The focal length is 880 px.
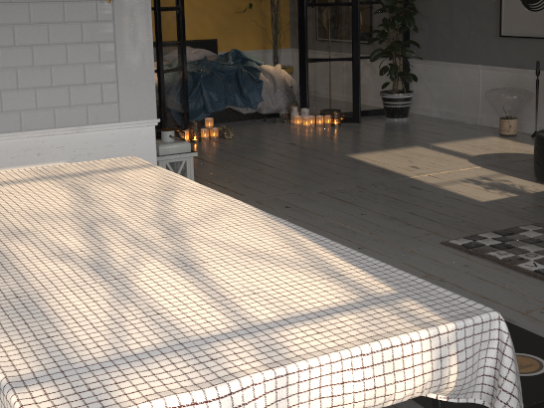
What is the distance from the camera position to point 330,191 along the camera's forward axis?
6.00m

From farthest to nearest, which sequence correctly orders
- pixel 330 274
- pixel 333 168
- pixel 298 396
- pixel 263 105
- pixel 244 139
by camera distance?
pixel 263 105, pixel 244 139, pixel 333 168, pixel 330 274, pixel 298 396

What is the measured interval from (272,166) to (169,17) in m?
2.00

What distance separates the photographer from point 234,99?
913 centimetres

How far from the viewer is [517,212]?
5.30 metres

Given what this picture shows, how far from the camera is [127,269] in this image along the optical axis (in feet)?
6.08

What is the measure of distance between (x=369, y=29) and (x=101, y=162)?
22.1 feet

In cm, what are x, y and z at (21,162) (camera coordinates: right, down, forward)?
(-143, -24, 509)

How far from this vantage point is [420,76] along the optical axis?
9512 mm

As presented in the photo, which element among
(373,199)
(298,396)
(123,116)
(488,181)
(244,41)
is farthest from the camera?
(244,41)

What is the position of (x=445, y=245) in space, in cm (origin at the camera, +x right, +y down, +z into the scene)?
(92, 22, 468)

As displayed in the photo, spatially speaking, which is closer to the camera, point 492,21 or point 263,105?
point 492,21

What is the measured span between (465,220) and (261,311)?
3.76 metres

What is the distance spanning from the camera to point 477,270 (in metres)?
4.26

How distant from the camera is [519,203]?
218 inches

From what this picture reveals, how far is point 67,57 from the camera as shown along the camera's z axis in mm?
5064

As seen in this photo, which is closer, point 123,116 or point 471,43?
point 123,116

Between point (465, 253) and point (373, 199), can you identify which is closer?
point (465, 253)

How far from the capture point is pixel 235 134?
8497 mm

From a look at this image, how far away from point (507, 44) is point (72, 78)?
4707 millimetres

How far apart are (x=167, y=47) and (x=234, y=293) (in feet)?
21.5

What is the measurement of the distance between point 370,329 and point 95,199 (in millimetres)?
1221

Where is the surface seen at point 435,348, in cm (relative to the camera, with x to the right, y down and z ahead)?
(27, 24, 147)
